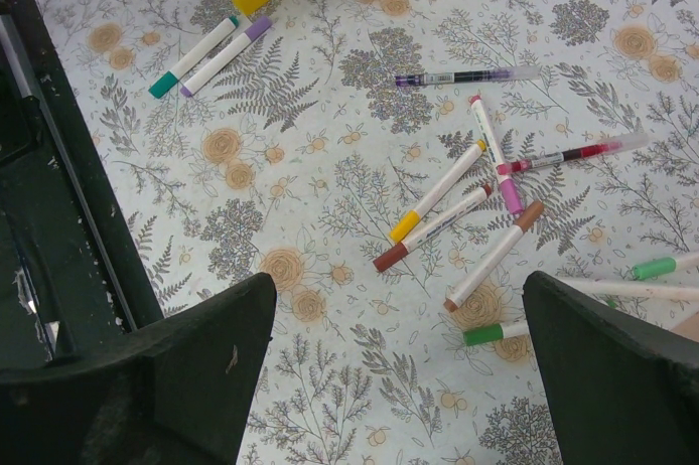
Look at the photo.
Of the purple marker at column 262, row 24 or the teal marker at column 662, row 266, which would a right-moving sweep hit last?
[A] the teal marker
[B] the purple marker
=> A
Working left-to-right across the frame, which of the teal marker at column 662, row 266 and the purple marker at column 262, row 24 gets handled last, the teal marker at column 662, row 266 or the purple marker at column 262, row 24?
[A] the teal marker
[B] the purple marker
=> A
If you convert top-origin pixel y to y-up coordinates using y' = height - y, which has the smaller y', the teal marker at column 662, row 266 or the purple marker at column 262, row 24?
[A] the purple marker
[B] the teal marker
=> B
If y counts upward from the bottom of the image, does min(y of the purple marker at column 262, row 24, y of the teal marker at column 662, row 266) equal the y of the purple marker at column 262, row 24?
[A] no
[B] yes
=> A
